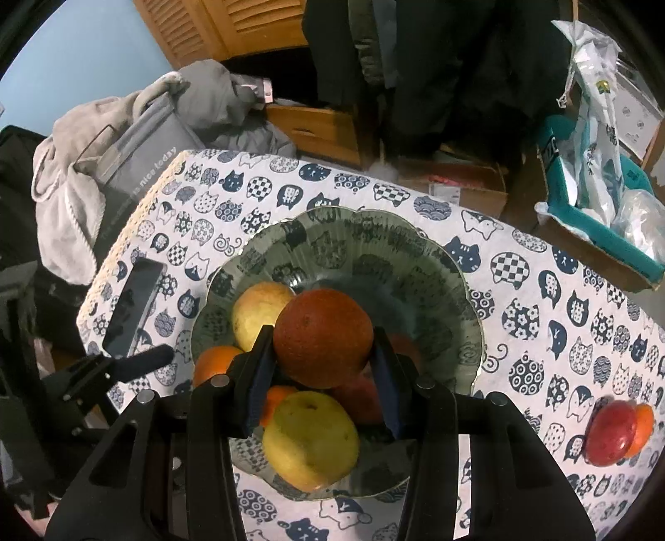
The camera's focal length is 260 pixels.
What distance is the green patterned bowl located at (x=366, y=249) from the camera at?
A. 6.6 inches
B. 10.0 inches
B.
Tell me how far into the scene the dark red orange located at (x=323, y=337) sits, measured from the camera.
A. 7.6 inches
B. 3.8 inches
B.
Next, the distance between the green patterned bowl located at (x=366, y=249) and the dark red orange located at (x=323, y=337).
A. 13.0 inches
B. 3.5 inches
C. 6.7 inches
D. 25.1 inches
C.
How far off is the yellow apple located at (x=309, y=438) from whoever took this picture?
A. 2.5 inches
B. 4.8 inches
B.
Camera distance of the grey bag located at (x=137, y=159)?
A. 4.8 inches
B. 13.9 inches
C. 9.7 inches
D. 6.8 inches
B.
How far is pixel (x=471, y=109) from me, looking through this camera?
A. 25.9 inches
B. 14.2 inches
B.
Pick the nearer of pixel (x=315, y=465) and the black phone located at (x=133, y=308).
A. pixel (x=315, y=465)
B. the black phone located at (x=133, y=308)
A.
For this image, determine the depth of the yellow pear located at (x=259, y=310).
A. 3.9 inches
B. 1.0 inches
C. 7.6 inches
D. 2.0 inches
C.
